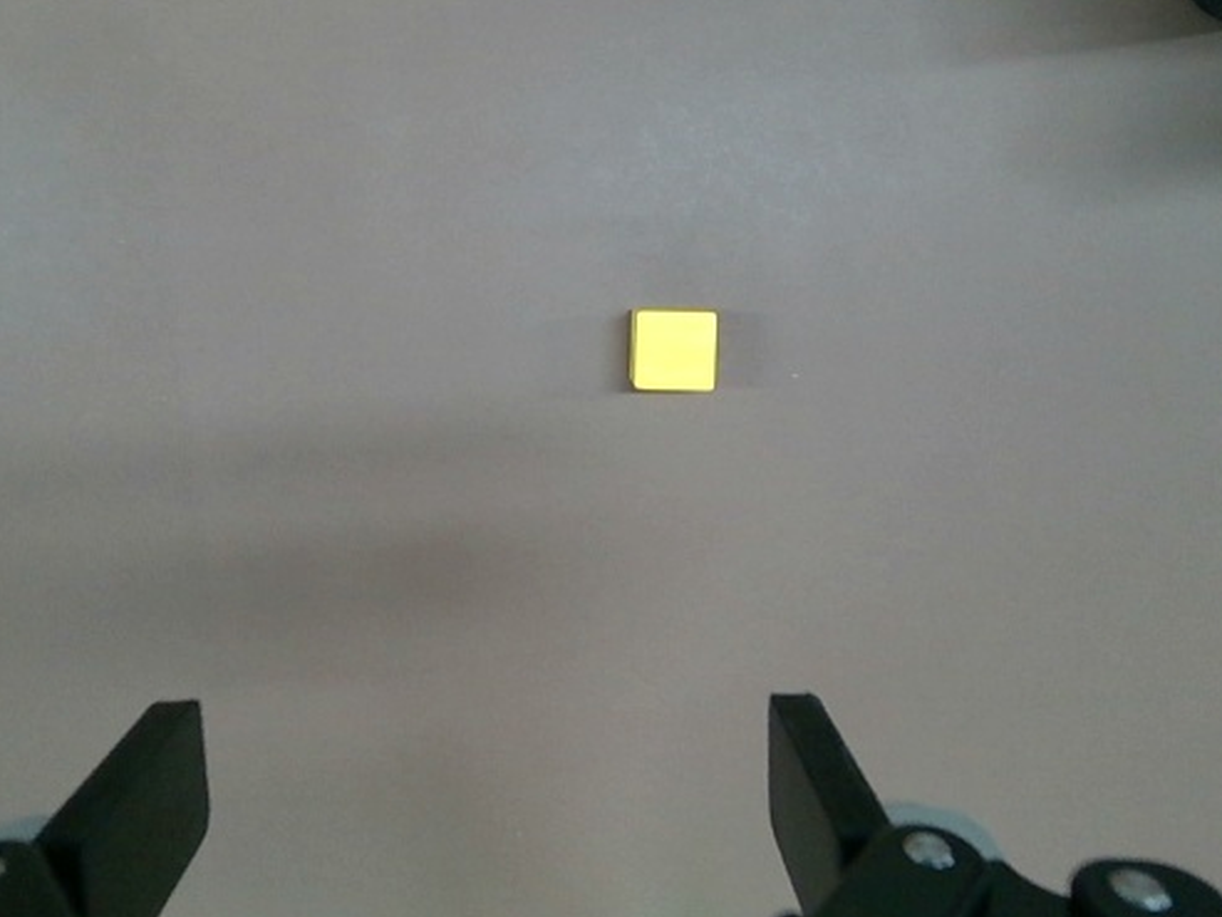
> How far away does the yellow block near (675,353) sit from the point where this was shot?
roughly 61.9 cm
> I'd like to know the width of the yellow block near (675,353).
roughly 5.6 cm
